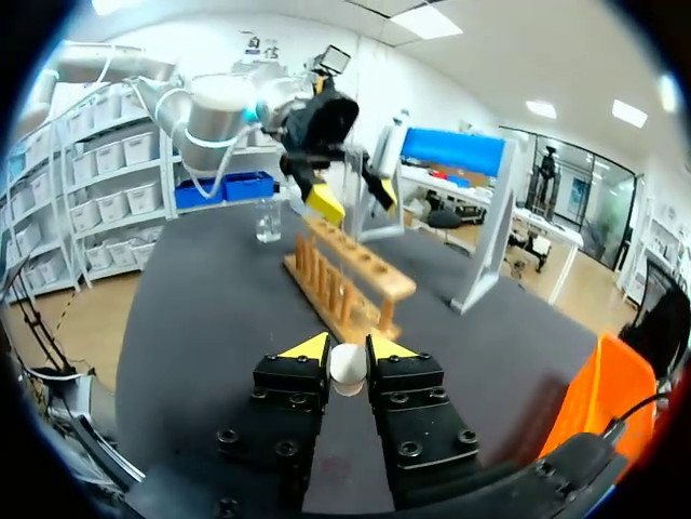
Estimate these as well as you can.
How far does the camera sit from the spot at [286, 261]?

40.1 cm

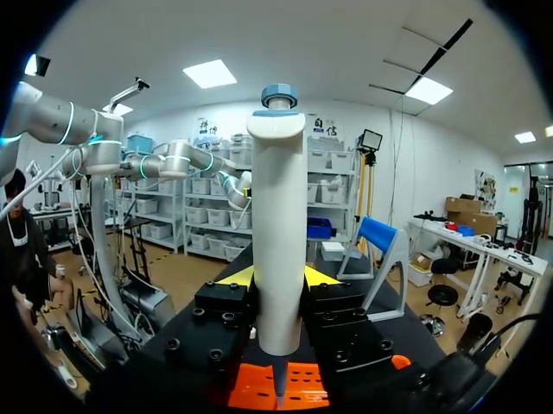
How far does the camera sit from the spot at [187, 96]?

247.8 cm

